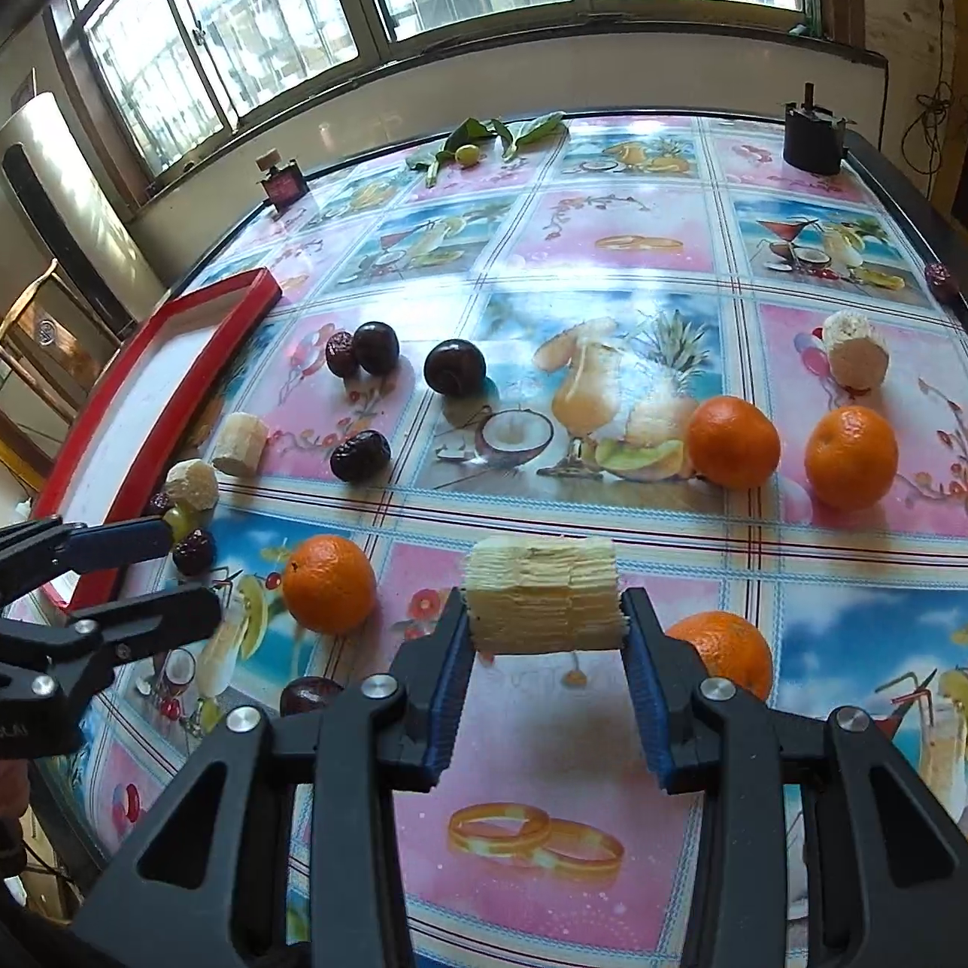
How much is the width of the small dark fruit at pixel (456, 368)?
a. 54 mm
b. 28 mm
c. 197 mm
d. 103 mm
b.
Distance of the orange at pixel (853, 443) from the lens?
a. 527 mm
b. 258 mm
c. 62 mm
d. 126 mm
d.
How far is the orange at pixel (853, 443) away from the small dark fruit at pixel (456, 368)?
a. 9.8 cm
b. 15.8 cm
b.
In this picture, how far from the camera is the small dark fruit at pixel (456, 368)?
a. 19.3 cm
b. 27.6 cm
a.
